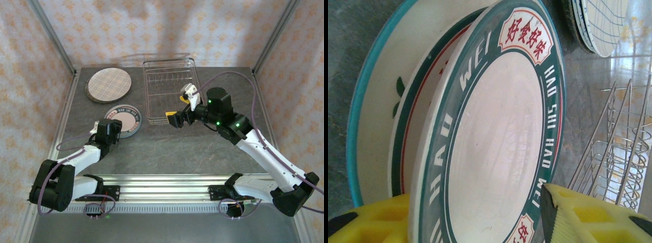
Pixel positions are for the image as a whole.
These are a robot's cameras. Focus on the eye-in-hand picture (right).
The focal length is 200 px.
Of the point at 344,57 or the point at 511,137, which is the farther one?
the point at 511,137

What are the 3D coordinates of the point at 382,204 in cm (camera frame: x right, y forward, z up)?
(-3.9, 7.3, -3.0)

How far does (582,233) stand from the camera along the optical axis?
0.179ft

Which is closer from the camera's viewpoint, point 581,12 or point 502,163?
point 502,163

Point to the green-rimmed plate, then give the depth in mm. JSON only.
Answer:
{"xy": [495, 137], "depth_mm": 142}

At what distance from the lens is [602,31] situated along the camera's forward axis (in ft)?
0.88

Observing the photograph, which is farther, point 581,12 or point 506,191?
point 581,12

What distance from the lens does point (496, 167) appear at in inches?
5.84

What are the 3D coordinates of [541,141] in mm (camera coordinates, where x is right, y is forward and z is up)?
(51, 190, -19)

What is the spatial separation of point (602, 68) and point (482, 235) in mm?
401

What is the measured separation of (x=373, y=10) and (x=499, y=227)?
0.16 metres

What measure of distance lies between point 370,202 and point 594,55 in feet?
1.26

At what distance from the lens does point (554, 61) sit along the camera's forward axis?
0.17 metres

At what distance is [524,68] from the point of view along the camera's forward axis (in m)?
0.15

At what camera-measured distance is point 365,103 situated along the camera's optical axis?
3.32 inches

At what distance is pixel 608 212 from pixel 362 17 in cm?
12.4

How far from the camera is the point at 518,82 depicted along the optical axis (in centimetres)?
14.7

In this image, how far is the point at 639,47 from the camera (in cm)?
40.6
